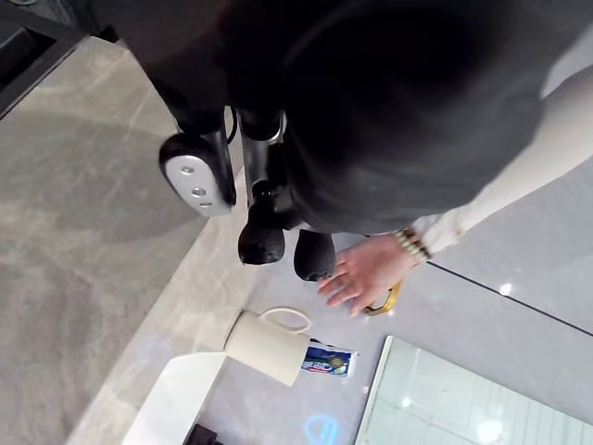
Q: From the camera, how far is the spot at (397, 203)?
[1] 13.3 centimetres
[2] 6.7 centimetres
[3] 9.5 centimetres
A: 2
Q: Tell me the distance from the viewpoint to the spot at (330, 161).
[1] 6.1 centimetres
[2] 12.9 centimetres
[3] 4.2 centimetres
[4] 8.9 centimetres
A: 1
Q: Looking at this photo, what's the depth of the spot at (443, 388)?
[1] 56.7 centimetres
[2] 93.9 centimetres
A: 1
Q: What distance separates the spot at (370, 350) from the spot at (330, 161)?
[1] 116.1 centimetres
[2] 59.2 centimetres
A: 2
